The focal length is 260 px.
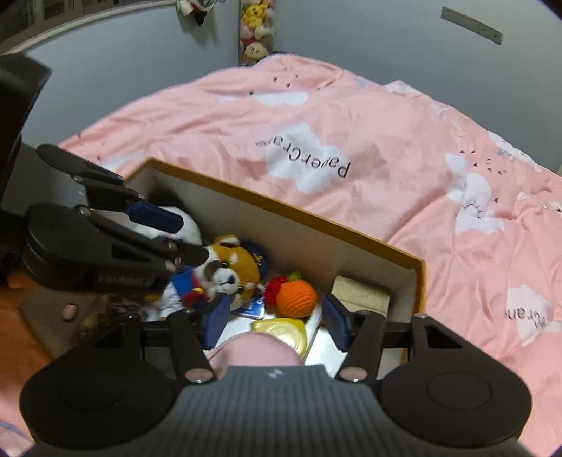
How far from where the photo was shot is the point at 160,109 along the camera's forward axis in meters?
0.501

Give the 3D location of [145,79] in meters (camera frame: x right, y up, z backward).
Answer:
(-0.782, 0.943, -1.235)

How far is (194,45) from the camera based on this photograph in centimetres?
137.6

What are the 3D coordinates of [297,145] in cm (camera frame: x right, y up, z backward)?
(3.4, 14.4, -40.2)

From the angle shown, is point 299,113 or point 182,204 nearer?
point 182,204

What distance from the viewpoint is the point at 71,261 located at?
84 mm

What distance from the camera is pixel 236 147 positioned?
386mm

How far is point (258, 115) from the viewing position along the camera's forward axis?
46.9cm

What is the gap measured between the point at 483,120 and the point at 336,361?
74.27 inches

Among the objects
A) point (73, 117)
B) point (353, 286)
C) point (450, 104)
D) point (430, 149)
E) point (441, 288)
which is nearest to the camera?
point (353, 286)

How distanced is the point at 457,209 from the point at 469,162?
162mm

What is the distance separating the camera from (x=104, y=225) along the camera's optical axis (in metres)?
0.117

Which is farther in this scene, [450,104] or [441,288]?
[450,104]

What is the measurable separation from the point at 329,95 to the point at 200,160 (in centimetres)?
31.8

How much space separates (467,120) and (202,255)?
98.2cm

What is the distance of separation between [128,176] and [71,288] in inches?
7.36

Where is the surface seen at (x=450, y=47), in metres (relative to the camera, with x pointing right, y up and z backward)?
(1.104, 1.192, -1.060)

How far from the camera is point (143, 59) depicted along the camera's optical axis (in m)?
1.138

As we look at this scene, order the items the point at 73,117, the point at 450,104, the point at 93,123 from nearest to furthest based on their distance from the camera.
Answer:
the point at 73,117 → the point at 93,123 → the point at 450,104

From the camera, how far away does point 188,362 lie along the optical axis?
0.200 feet

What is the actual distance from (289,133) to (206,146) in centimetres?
13.4

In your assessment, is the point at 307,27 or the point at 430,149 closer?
the point at 430,149

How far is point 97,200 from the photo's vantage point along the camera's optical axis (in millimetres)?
155
